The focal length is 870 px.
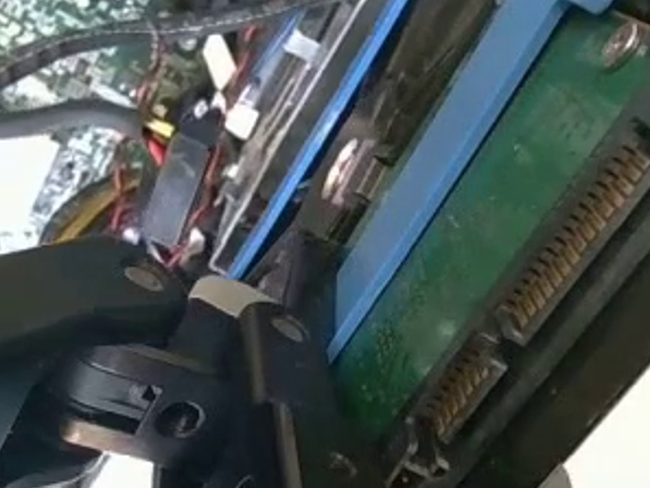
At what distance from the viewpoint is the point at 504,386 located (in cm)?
10.0

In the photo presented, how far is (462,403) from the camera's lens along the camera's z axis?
10.2 centimetres

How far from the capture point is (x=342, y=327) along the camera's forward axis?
0.420ft

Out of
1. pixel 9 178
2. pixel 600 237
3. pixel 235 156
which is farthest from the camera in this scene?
pixel 9 178

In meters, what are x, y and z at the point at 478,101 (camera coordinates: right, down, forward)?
(0.021, -0.019, 0.120)

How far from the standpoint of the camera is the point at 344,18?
8.76 inches

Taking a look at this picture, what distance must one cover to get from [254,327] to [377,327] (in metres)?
0.019

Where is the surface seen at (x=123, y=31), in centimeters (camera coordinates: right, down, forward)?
(-4.9, -5.1, 21.9)

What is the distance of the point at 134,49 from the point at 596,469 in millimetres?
313

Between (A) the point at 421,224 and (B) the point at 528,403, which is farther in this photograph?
(A) the point at 421,224

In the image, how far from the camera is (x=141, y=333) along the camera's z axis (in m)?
0.104

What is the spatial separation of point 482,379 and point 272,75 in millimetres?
195

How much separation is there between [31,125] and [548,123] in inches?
4.46

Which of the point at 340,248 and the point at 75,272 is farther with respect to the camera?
the point at 340,248

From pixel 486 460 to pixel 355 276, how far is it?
0.132ft

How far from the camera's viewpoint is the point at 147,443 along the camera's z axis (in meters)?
0.105

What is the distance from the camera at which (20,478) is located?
0.096m

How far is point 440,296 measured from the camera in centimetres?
11.0

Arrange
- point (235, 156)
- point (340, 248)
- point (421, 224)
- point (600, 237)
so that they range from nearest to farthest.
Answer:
point (600, 237), point (421, 224), point (340, 248), point (235, 156)

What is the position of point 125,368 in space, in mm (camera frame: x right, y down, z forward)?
(-23, 15, 101)

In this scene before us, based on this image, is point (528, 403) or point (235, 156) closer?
point (528, 403)

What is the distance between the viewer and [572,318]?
96 mm

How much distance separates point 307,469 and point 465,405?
2.5 cm
